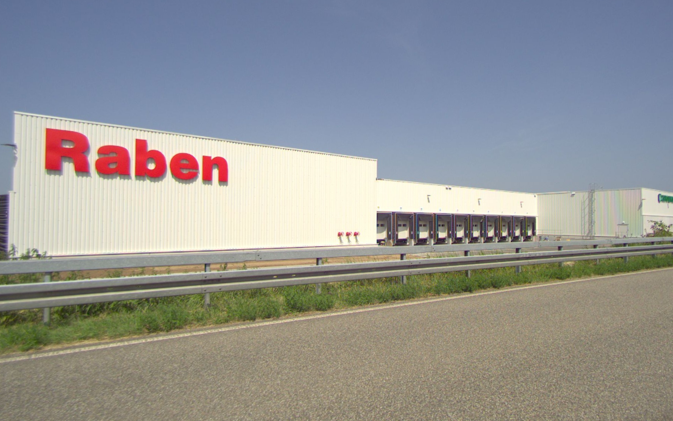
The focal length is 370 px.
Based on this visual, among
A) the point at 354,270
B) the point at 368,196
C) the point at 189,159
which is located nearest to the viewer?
the point at 354,270

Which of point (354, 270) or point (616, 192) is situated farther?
point (616, 192)

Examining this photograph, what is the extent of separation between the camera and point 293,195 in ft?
94.5

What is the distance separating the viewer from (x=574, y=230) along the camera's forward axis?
6426 centimetres

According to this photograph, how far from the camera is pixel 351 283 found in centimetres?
869

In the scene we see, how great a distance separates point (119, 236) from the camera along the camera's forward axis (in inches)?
873

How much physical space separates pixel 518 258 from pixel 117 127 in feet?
74.6

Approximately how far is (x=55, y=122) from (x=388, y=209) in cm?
3581

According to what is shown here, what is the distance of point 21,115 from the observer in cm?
1973

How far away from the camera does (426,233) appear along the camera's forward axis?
53.0 metres

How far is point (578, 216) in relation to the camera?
209ft

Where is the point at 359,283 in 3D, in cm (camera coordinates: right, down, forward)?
(56, 168, 886)

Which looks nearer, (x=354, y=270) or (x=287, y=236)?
(x=354, y=270)

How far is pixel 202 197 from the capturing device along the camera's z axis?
24913mm

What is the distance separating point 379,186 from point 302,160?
20775 mm

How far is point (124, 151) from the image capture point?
2227 centimetres

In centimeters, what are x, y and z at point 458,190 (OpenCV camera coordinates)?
(1904, -291, 5736)

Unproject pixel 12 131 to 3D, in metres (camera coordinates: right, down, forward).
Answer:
(-17.05, -4.02, 19.50)

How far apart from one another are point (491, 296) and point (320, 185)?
943 inches

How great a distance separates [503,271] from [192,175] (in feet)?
68.2

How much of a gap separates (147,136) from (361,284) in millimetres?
20637

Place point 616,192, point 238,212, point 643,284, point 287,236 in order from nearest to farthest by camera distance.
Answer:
point 643,284
point 238,212
point 287,236
point 616,192
